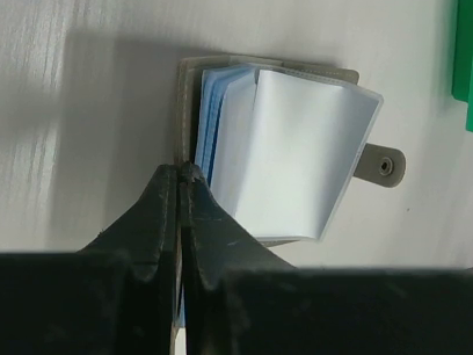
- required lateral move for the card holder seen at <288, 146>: Right
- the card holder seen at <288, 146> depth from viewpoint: 20.2 centimetres
